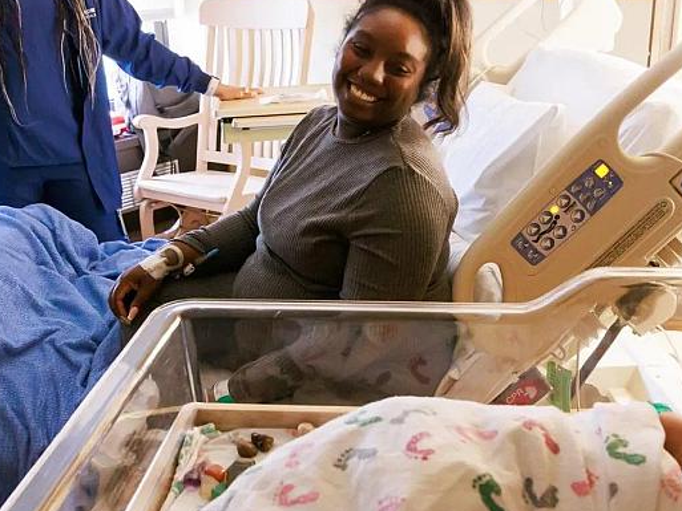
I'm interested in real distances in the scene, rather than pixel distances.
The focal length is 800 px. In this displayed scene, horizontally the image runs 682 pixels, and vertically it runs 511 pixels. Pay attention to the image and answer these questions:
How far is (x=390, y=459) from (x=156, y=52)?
5.98 feet

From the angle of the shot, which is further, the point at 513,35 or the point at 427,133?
the point at 513,35

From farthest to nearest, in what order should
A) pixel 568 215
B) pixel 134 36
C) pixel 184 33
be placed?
pixel 184 33 > pixel 134 36 > pixel 568 215

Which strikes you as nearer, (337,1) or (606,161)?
(606,161)

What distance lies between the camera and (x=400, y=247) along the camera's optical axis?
124 centimetres

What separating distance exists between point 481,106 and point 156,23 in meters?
2.29

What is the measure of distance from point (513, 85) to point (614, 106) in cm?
96

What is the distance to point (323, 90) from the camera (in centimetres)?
235

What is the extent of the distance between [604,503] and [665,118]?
0.92 meters

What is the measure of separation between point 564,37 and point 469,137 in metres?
0.51

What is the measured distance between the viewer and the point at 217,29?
10.7 feet

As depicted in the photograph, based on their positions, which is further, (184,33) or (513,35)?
(184,33)

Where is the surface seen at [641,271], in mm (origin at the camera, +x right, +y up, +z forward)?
(428, -22, 1144)

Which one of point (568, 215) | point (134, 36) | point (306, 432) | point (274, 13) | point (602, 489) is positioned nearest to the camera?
point (602, 489)

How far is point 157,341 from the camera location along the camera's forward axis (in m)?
1.07

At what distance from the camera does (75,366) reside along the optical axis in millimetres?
1420

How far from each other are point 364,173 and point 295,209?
18cm

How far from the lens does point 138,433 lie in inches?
38.6

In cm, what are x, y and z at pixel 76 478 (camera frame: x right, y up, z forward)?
(-27, -23, 81)

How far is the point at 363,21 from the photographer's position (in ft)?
4.40

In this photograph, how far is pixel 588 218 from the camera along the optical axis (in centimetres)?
124

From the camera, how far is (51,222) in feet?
6.03

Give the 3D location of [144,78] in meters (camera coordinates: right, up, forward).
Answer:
(-0.58, 0.52, 2.34)
